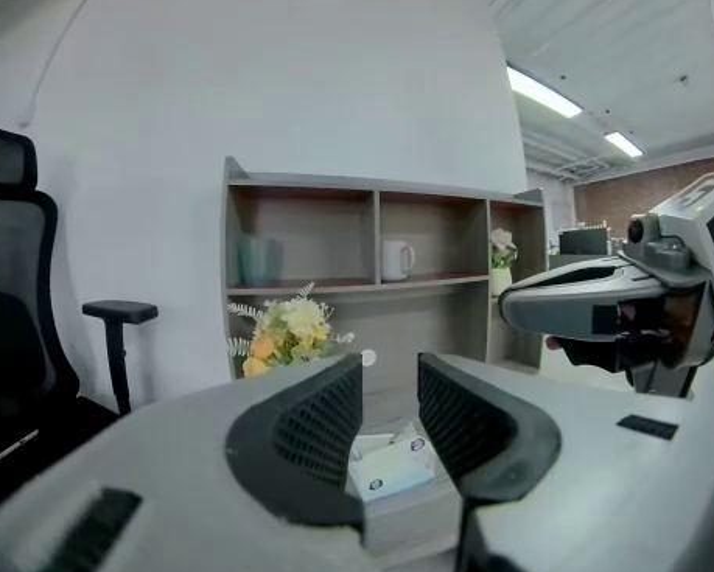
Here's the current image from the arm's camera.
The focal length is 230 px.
**Tell me whether pixel (529, 108) is closer to the camera than the teal cup at pixel (257, 258).**
no

**Tell me whether the shelf at pixel (372, 288) is closer to the camera than pixel (430, 456).**
no

**Distance of the white mug at pixel (399, 255) from the lens? [millimetres]**
521 millimetres

**I'd like to know the distance between the white mug at pixel (399, 255) and pixel (277, 159). [millimetres]**
393 millimetres

**distance from camera to pixel (322, 255)? [millimetres]**
599 millimetres

